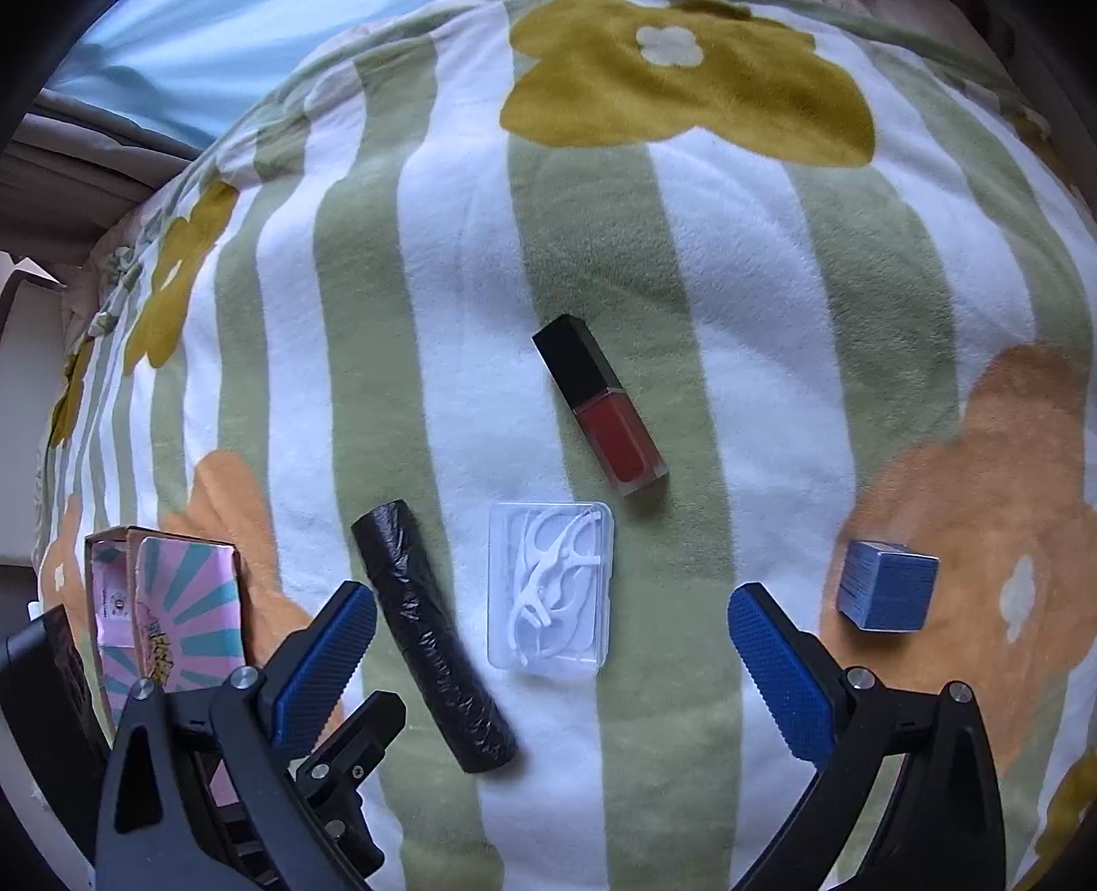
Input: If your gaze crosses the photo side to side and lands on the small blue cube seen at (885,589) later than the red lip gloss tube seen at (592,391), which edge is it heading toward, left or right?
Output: Right
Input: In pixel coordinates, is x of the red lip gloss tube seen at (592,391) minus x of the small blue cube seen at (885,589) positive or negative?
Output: Negative
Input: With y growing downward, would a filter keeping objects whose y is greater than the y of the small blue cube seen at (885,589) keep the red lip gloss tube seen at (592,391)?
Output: No
